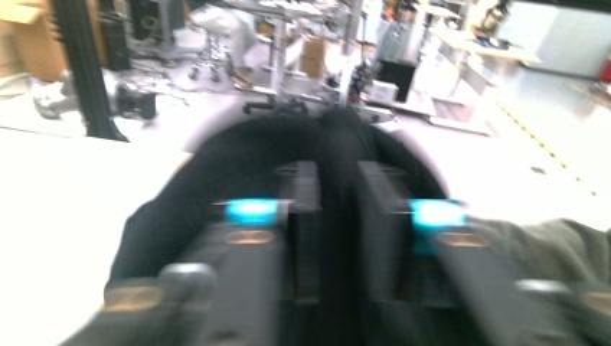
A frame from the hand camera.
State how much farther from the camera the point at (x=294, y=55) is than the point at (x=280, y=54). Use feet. Around 2.5ft
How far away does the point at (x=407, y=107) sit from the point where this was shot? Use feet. Around 9.6ft
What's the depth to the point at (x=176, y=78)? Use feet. Around 9.5ft
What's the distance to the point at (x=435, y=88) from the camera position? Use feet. Around 11.2ft
